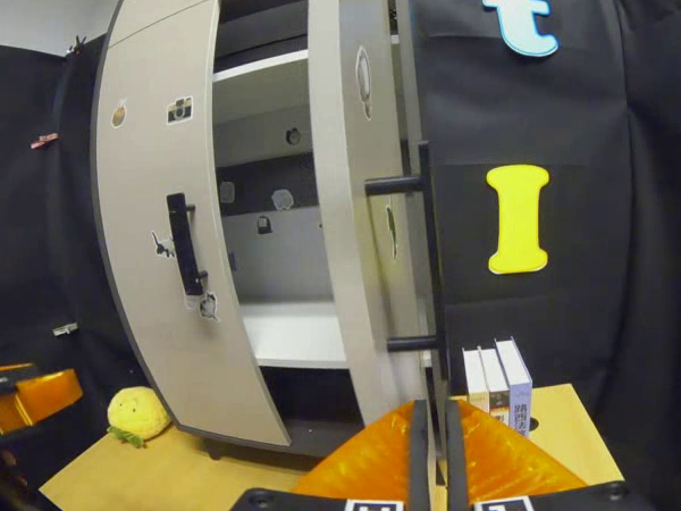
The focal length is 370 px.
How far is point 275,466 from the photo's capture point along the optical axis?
633 mm

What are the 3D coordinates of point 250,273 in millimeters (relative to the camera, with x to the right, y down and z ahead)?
(-206, 46, 807)

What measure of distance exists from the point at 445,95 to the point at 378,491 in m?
0.807

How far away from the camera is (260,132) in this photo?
715mm

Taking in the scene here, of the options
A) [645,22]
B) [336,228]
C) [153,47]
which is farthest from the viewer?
[645,22]

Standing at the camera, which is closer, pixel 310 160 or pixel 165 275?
pixel 165 275

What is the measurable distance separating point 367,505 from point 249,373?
1.566 feet

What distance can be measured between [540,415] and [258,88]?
0.921m

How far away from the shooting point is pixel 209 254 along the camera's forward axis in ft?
1.463

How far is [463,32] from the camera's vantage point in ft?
2.125

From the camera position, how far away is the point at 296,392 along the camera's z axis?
2.389 feet

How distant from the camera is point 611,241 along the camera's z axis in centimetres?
70.6

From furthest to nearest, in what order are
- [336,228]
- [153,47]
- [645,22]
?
[645,22], [153,47], [336,228]

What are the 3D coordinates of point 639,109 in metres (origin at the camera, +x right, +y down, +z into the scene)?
(0.724, -0.422, 0.607)

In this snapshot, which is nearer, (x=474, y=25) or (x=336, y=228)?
(x=336, y=228)

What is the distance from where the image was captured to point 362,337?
167 millimetres

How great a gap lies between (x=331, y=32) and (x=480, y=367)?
559mm

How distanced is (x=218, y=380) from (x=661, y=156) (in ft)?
3.562

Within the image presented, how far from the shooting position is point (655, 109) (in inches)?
22.29

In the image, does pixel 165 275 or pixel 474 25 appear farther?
pixel 474 25

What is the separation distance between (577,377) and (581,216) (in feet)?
1.758

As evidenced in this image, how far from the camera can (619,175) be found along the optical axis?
0.662m

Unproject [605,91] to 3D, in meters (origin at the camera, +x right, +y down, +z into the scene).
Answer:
(0.614, -0.457, 0.616)
